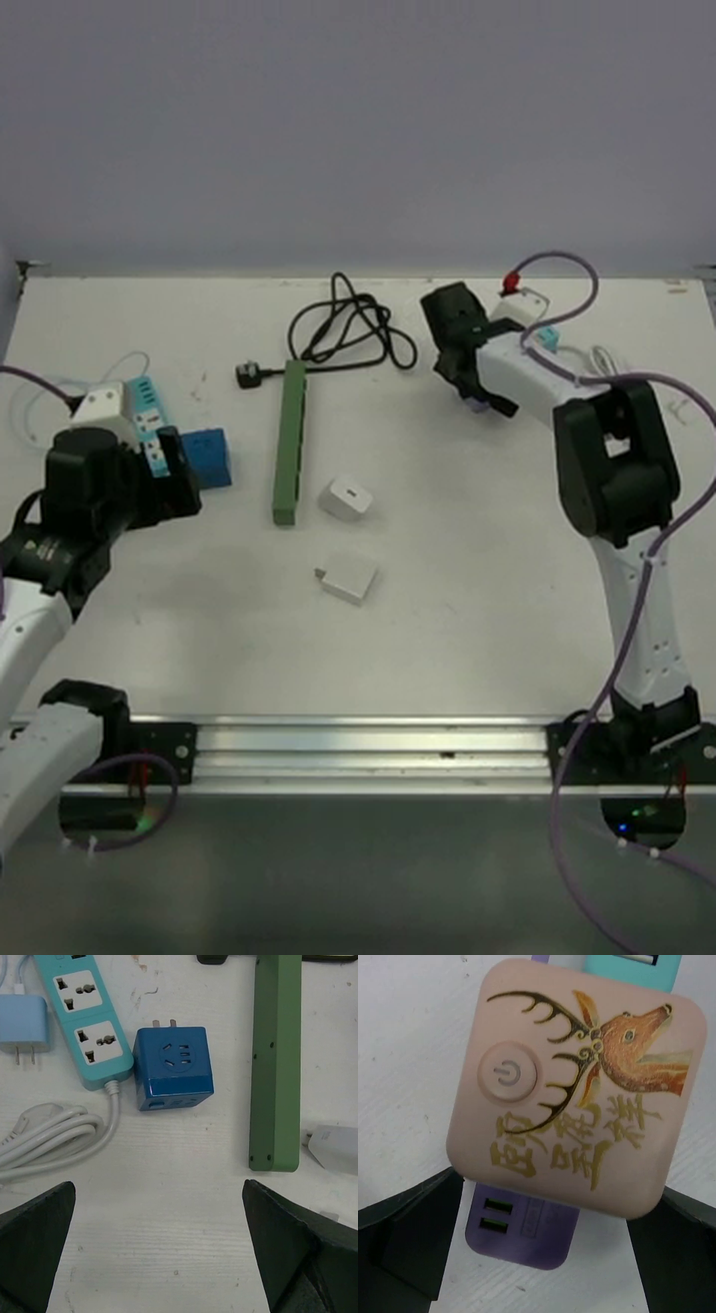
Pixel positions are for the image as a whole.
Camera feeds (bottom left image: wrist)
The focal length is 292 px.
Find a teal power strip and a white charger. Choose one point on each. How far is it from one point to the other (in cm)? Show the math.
Teal power strip: pixel (86, 1022), depth ≈ 25.1 cm
White charger: pixel (350, 1150), depth ≈ 26.7 cm
Offset across the image ≈ 26.4 cm
Depth offset = 26.7 - 25.1 = 1.6 cm
Distance = √(offset across the image² + depth offset²) = √(26.4² + 1.6²) = 26.4 cm
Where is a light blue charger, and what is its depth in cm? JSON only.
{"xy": [22, 1023], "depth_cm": 24.5}
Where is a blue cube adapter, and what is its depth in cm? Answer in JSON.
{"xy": [173, 1066], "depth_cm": 23.6}
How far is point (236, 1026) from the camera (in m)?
0.320
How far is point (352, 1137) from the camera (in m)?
0.272
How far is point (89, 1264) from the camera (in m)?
0.260
